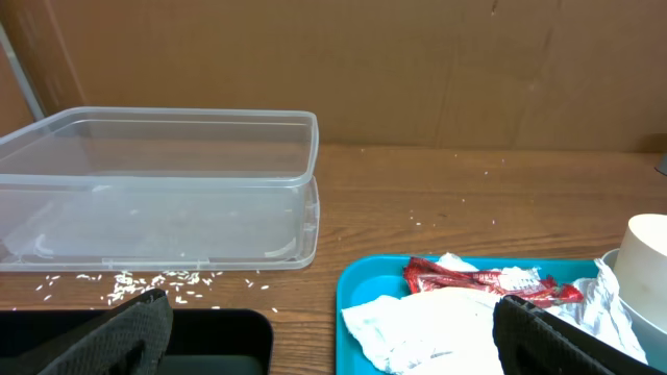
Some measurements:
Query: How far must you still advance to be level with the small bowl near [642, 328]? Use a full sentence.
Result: Along the gripper's pointing direction, the small bowl lies ahead of the fingertips by 10.3 cm.
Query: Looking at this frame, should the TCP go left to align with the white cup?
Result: No.
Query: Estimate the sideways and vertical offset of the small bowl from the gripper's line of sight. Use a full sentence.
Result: To line the gripper up with the small bowl, it should move 22.2 cm to the right and 12.5 cm down.
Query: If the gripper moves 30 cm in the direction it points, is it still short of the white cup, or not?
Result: No.
